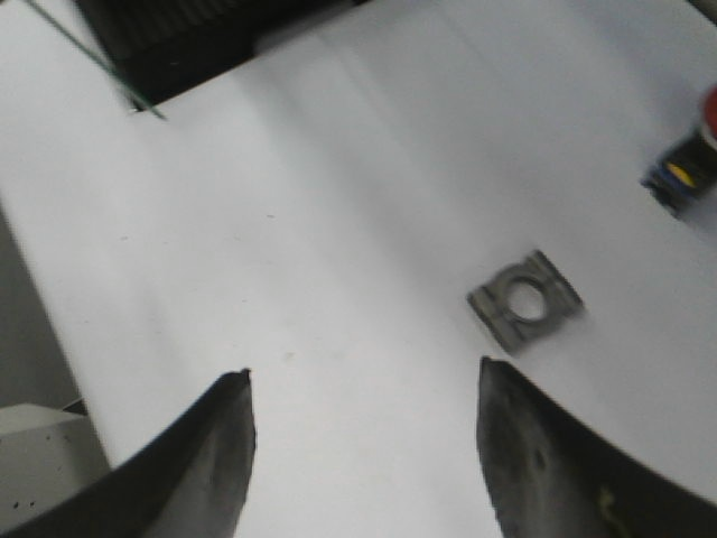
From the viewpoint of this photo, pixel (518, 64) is 0.368m away.
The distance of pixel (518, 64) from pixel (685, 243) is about 0.154m.
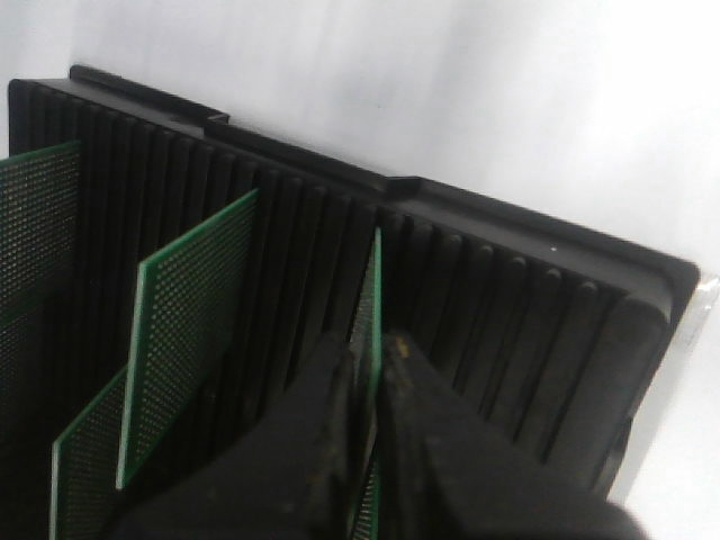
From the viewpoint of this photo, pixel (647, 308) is 0.138m away.
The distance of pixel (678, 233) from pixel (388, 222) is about 0.085m.
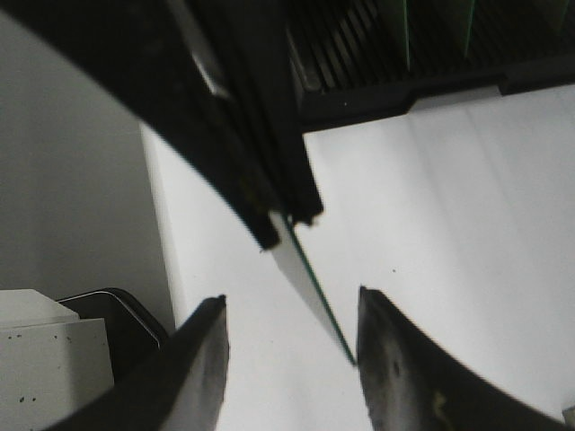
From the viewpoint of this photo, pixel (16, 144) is 1.090m away.
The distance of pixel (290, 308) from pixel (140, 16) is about 0.227m.
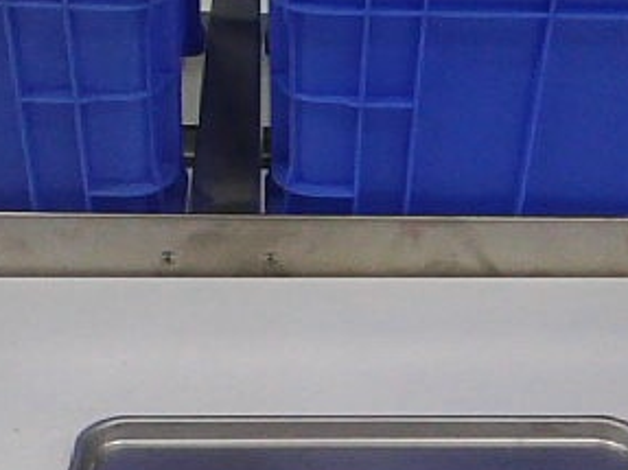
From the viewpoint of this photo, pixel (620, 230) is 0.579m away.
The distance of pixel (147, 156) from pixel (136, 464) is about 0.195m.
